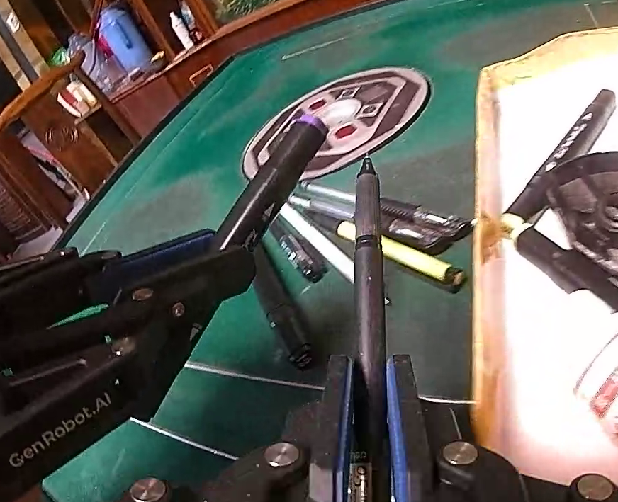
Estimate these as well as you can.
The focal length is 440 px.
> Measured from the camera, is the thin black pen at pixel (x=368, y=287) farther than the point at (x=322, y=361)? (Y/N)
N.
> the depth at the point at (x=195, y=43) in meters?
1.608
> Out of the point at (x=308, y=88) and the point at (x=606, y=40), which one is the farther away?
point at (x=308, y=88)
